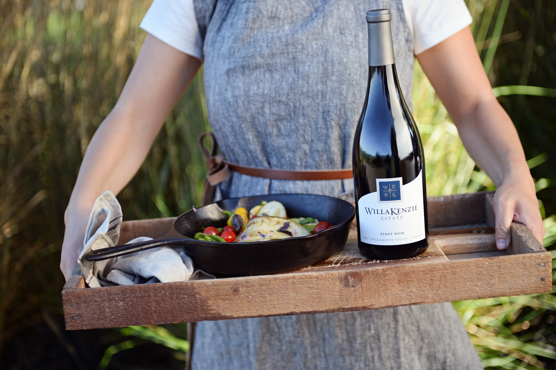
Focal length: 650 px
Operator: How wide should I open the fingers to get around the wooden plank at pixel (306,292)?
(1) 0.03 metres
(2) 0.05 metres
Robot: (2)
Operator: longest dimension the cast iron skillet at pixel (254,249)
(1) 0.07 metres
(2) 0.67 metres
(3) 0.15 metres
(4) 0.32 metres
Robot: (4)
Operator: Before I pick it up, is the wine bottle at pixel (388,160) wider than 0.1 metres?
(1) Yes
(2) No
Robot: (2)
